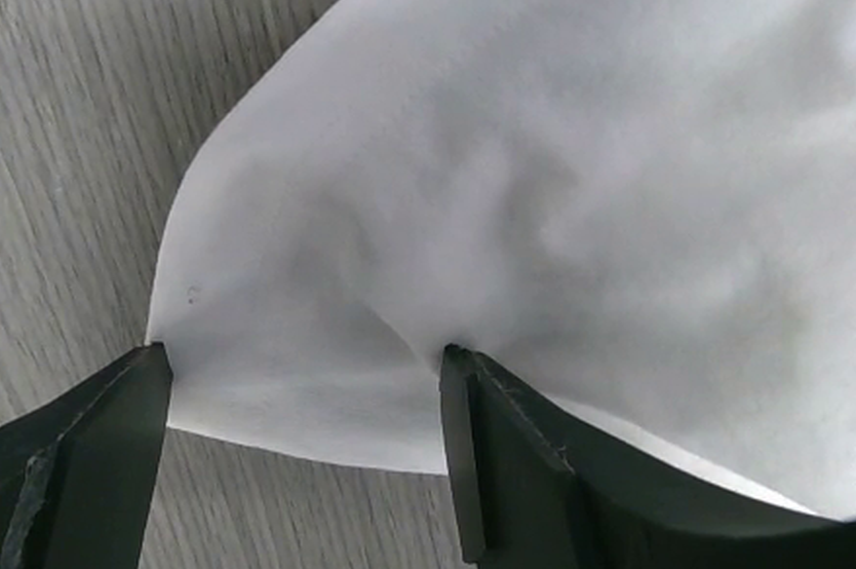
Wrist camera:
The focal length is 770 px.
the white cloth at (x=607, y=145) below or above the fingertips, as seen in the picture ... Above.
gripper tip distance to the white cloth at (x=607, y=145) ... 6.9 centimetres.
